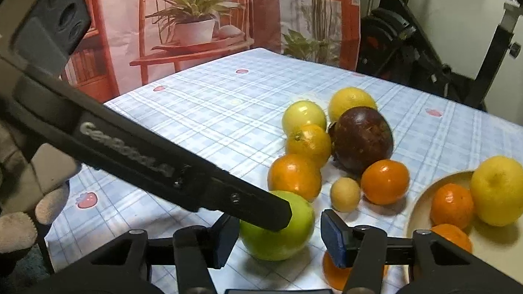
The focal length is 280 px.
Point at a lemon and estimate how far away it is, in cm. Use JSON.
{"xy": [302, 112], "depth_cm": 27.2}
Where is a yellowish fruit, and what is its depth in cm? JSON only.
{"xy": [349, 97], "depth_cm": 27.6}
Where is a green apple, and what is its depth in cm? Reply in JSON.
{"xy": [263, 244], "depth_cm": 14.6}
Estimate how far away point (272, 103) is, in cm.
38.8
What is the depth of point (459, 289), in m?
0.05
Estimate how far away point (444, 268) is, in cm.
6.1
